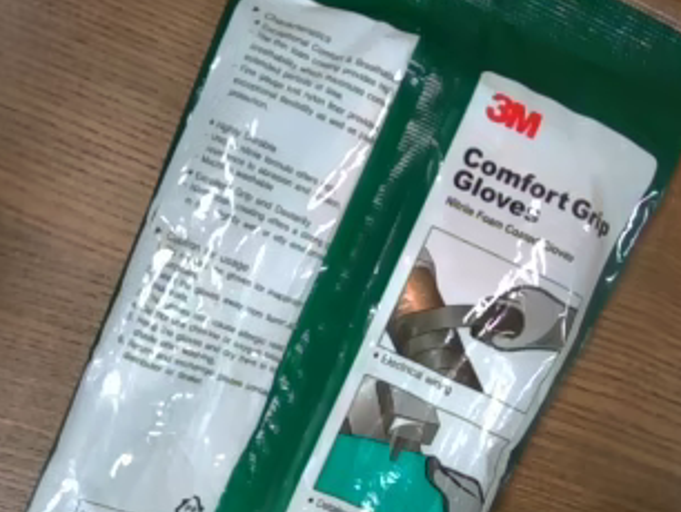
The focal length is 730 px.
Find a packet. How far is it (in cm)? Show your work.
Position in the image: (443, 105)
Edges: (124, 274), (523, 444)
Span in pixels = sqrt((523 - 124)^2 + (444 - 274)^2) = 434 px
Physical span ≈ 12.7 cm
Distance = focal length * physical span / span in pixels = 730 * 12.7 / 434 = 21.4 cm
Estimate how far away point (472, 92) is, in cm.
20.8
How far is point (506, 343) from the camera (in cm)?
21.5
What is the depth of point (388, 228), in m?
0.208
